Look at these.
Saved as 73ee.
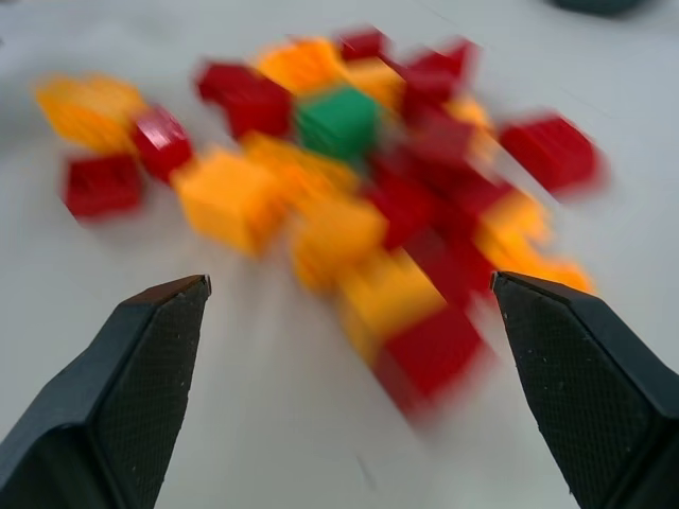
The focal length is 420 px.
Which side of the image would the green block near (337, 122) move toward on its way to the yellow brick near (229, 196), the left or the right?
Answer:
left
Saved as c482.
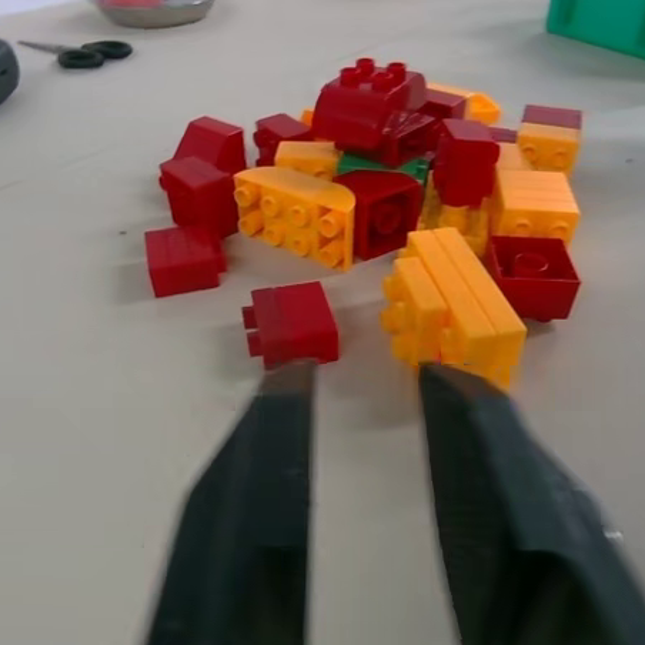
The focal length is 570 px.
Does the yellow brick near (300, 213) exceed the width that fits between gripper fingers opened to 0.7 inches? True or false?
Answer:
true
